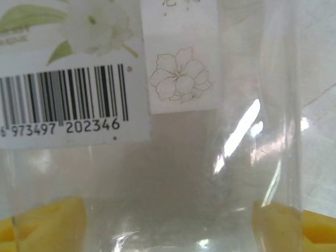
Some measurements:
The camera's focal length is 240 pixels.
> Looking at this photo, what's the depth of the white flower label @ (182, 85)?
10.3 centimetres.
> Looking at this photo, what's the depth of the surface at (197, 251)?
11.2 centimetres.
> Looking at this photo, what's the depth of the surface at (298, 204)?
11.0 centimetres.
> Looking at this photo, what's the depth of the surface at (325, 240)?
7.2 centimetres.
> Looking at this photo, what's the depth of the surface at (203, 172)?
10.9 centimetres.
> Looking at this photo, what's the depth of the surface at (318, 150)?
10.8 centimetres.
